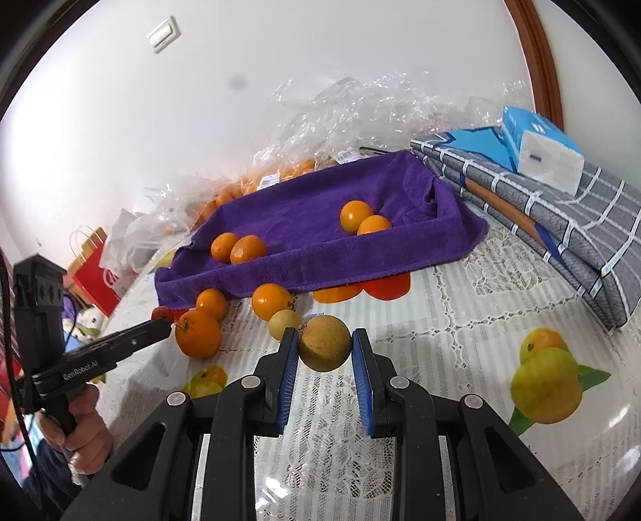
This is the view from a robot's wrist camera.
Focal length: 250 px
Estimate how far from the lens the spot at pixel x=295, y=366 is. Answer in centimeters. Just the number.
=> 10.4
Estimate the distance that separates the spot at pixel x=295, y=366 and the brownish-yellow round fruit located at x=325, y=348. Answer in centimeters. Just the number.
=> 1.6
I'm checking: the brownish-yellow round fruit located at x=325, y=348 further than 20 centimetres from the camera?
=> No
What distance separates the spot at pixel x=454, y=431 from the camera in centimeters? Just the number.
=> 6.1
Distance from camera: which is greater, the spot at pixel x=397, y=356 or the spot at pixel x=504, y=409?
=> spot at pixel x=397, y=356
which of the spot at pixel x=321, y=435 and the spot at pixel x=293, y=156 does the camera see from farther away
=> spot at pixel x=293, y=156
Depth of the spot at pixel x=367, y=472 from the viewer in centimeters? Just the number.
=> 9.3
